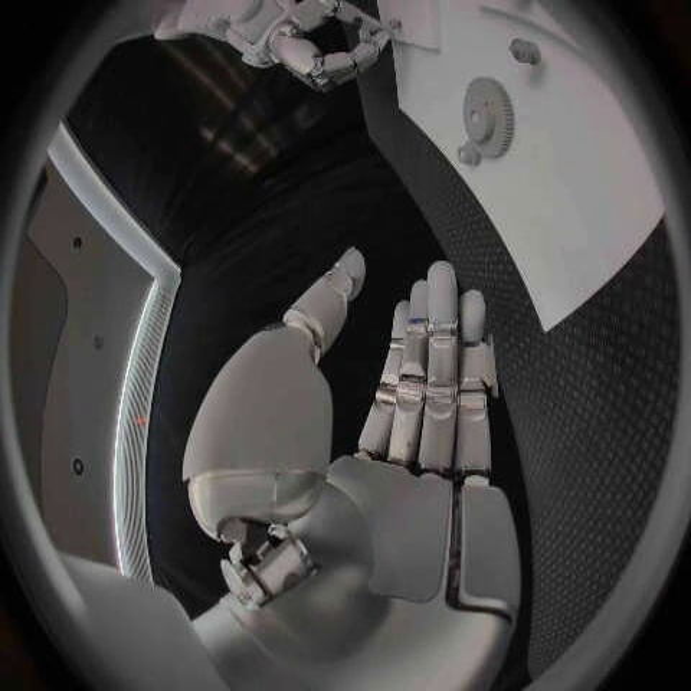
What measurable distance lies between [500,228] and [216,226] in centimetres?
181.4

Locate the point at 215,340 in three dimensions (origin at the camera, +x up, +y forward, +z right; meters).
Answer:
(0.024, 0.968, -0.764)

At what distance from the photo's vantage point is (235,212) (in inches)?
49.88

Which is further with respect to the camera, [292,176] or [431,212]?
[292,176]

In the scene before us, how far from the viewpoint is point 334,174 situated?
108.2 centimetres

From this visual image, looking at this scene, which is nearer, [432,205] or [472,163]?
[472,163]

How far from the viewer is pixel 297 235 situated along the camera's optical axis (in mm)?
1011

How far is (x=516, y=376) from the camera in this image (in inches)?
7.20

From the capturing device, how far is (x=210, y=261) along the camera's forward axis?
123.5 cm

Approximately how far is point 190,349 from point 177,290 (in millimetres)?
668

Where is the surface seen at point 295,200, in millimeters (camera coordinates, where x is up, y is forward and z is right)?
(760, 1111, -339)

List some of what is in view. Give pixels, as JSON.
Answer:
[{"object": "gear", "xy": [488, 117]}, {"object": "empty palm", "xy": [403, 434]}, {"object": "board", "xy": [576, 216]}]

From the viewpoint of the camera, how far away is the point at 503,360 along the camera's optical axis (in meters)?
0.208

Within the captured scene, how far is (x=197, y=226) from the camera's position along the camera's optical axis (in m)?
1.185

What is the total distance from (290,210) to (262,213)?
0.885 ft

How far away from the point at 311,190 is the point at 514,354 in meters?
1.299

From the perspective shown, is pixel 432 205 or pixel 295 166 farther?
pixel 295 166

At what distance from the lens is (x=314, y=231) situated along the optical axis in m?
0.981
